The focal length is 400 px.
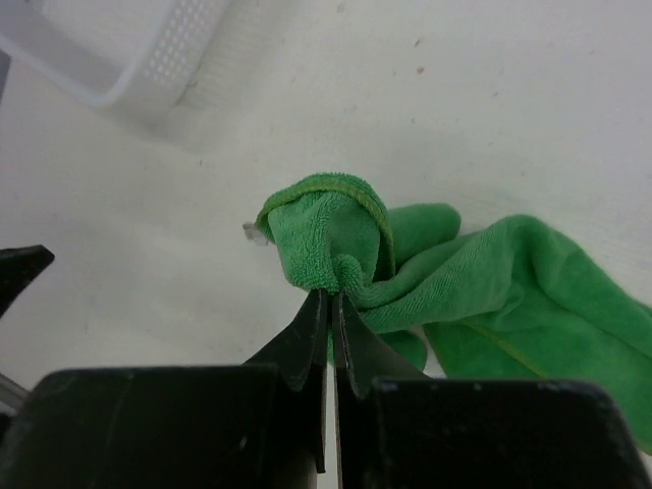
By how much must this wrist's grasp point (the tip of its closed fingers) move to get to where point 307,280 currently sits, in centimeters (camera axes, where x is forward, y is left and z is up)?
(0.2, 0.9, 0.7)

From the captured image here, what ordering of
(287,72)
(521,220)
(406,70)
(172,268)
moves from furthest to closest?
1. (172,268)
2. (287,72)
3. (406,70)
4. (521,220)

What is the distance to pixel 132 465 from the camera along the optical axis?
0.03 metres

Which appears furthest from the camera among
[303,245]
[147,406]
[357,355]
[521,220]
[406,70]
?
[406,70]

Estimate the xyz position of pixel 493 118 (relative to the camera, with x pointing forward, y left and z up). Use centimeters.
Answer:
(34.6, -13.8, 11.5)

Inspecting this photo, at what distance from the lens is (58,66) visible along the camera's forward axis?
0.39 meters

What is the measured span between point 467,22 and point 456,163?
0.419ft

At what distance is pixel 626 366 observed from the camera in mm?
300

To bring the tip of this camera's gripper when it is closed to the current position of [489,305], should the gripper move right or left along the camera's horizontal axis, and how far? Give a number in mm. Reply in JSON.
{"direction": "right", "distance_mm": 111}

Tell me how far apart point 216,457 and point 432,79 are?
389mm

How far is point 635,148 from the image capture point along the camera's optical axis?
1.021 ft

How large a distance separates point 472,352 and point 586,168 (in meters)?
0.18

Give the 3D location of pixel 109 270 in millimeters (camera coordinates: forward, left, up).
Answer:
(478, 270, -24)

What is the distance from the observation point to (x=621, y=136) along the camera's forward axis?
1.031 ft

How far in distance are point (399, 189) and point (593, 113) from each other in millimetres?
167

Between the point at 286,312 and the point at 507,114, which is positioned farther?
the point at 286,312

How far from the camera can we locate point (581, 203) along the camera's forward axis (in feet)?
1.05

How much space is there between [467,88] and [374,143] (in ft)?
0.31

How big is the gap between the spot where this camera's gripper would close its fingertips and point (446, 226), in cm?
19.0

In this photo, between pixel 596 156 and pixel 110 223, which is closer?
pixel 596 156

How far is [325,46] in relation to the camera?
40.0 cm

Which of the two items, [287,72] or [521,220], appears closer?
[521,220]

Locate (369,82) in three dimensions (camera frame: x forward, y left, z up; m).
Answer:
(0.383, -0.034, 0.162)

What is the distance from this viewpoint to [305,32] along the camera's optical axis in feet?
1.34

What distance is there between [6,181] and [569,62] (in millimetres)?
684

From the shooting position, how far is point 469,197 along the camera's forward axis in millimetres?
350

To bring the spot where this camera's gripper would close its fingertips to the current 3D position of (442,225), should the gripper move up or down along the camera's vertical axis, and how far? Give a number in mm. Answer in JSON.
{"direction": "up", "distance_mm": 37}
